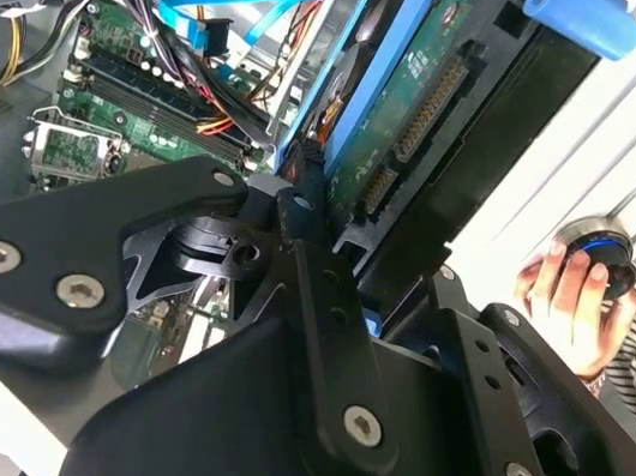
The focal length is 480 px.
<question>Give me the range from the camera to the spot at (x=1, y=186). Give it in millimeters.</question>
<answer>371 millimeters</answer>
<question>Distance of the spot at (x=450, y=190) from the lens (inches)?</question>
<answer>4 inches</answer>
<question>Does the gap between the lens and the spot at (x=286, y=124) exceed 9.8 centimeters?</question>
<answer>yes</answer>
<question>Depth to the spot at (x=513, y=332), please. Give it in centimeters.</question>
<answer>11 centimeters</answer>
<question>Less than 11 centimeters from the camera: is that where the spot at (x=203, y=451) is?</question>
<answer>yes</answer>
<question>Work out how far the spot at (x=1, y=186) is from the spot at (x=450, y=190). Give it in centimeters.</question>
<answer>39 centimeters</answer>
